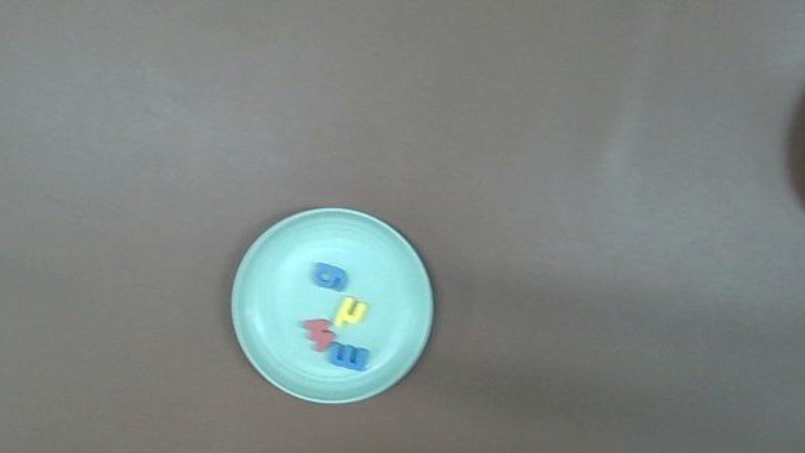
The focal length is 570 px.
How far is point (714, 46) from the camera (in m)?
0.558
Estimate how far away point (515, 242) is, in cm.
58.6
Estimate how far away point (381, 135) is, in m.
0.571
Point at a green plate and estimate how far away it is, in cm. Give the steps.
Location: (285, 289)
Edges: (232, 305), (431, 305)
Apparent span = 431 − 232 = 199 px
True span ≈ 20.0 cm
Distance from the camera = focal length × true span ÷ apparent span = 570 × 20.0 ÷ 199 = 57.3 cm
